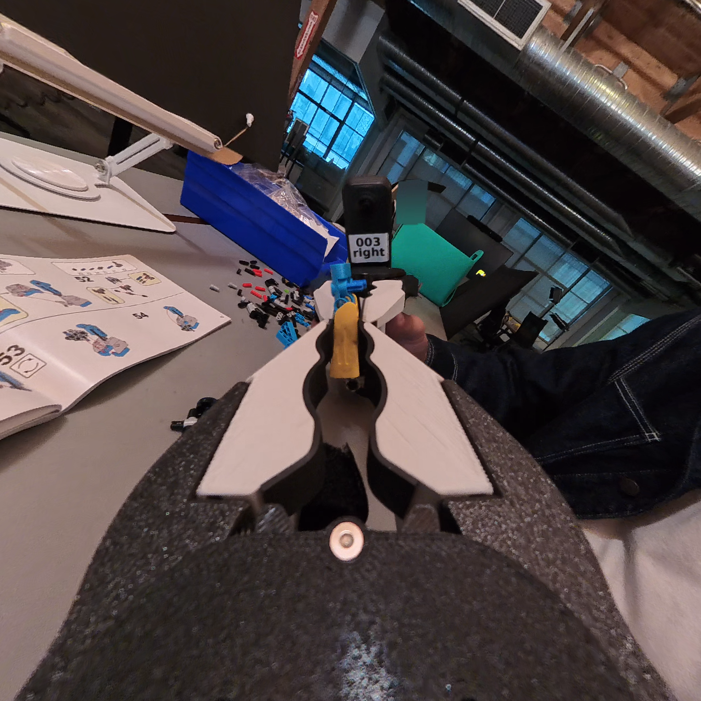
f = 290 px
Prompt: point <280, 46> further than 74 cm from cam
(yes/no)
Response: No.

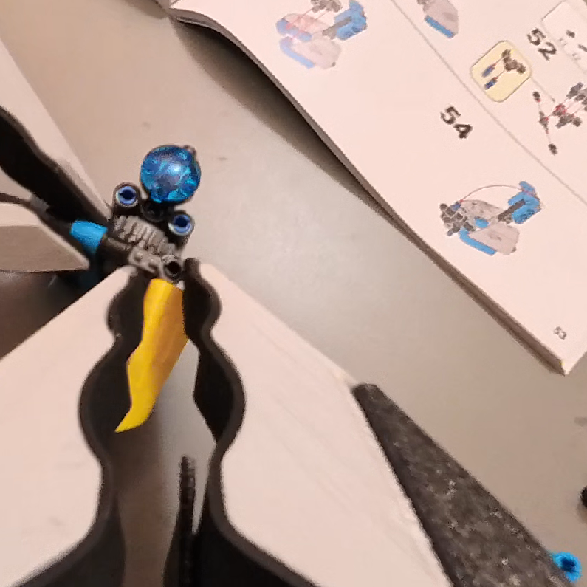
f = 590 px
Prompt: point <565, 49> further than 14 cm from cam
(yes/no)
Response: Yes.

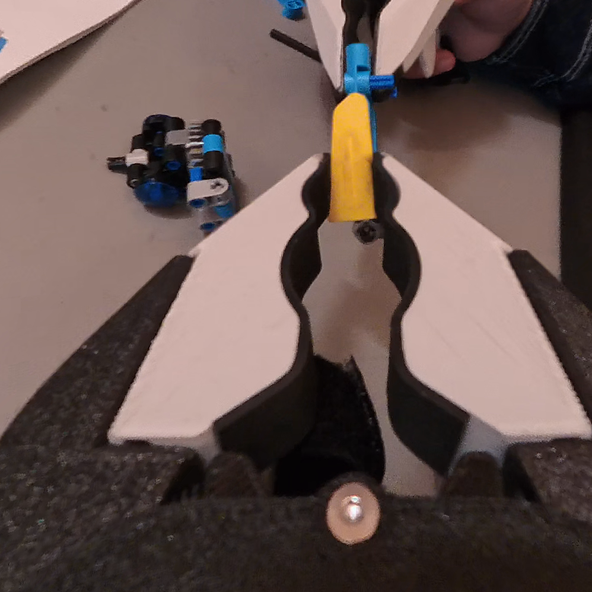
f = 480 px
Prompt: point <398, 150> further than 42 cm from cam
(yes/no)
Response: No.

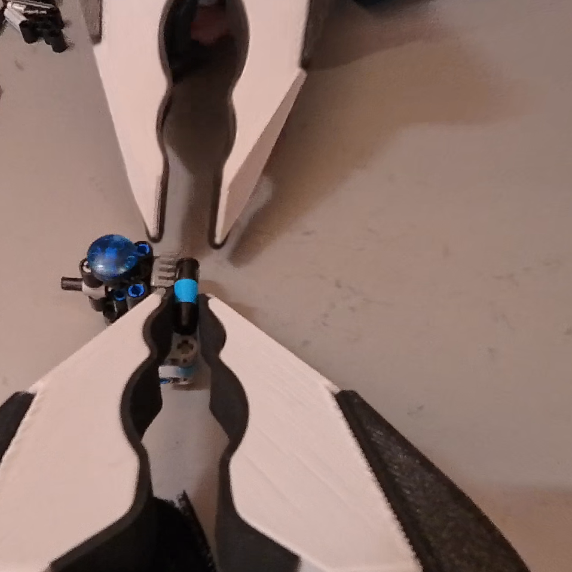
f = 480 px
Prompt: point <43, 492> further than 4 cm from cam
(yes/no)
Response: Yes.

